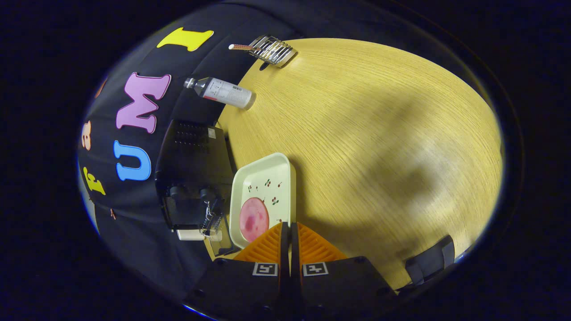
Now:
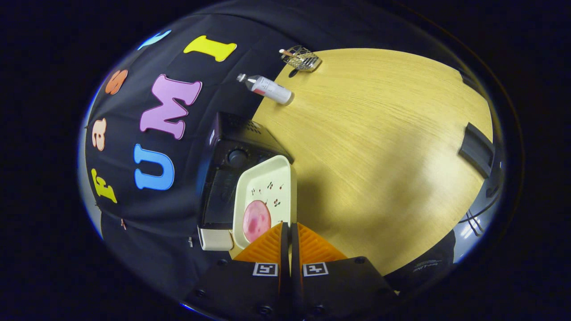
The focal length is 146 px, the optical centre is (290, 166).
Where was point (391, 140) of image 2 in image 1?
[332, 207]
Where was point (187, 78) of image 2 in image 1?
[157, 72]
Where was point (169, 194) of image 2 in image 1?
[147, 183]
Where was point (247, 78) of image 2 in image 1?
[195, 83]
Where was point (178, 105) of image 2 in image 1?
[148, 101]
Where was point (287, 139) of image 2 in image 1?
[237, 154]
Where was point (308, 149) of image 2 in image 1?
hidden
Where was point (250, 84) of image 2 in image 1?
[200, 90]
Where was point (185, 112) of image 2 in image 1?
[156, 107]
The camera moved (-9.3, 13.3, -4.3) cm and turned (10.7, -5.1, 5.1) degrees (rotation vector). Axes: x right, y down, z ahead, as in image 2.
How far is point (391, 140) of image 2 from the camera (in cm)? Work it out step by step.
In image 1: (332, 207)
Lens distortion: too large to triangulate
Depth: about 19.6 cm
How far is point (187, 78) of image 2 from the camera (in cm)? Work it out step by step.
In image 1: (157, 72)
Lens distortion: too large to triangulate
Depth: about 46.0 cm
